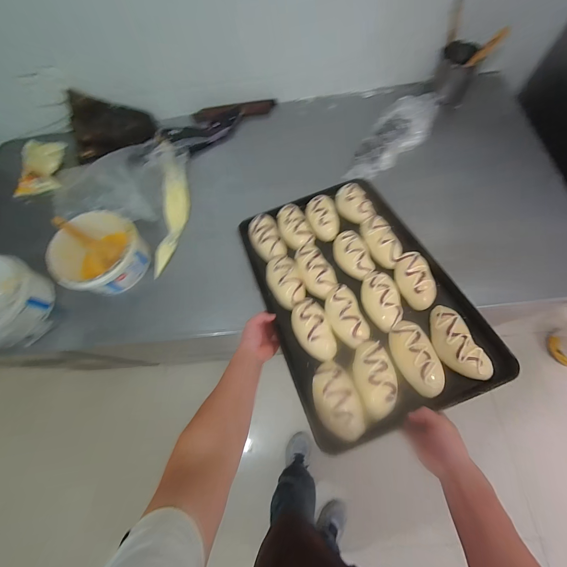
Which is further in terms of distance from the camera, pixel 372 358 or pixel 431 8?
pixel 431 8

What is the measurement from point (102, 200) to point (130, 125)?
349mm

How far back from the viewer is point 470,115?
0.86m

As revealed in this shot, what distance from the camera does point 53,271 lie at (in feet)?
2.13

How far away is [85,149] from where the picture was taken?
0.90 m

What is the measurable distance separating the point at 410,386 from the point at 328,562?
1.171 feet

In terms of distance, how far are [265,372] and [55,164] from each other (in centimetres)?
119.3

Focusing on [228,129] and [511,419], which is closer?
[228,129]

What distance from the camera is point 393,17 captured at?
0.91m

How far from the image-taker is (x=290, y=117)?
3.016 feet

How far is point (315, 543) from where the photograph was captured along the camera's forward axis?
570 mm

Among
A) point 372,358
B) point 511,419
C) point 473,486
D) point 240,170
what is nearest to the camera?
point 473,486

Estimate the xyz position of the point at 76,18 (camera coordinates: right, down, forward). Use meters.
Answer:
(-0.711, -0.912, 0.927)

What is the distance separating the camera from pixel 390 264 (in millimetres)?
637

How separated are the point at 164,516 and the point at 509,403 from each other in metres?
1.58

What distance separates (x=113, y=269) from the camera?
66.0 cm

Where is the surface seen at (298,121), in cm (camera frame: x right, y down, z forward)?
(5.0, -55.2, 92.1)

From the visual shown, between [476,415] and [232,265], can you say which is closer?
[232,265]

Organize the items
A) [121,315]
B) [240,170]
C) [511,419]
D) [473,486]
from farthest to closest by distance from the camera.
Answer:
[511,419] > [240,170] > [121,315] > [473,486]

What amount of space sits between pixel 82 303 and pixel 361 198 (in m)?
0.79

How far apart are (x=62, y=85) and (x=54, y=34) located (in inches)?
6.74

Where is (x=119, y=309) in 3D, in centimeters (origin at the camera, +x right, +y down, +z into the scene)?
(-46.6, 7.3, 76.7)

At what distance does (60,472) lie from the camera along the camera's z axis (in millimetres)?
572
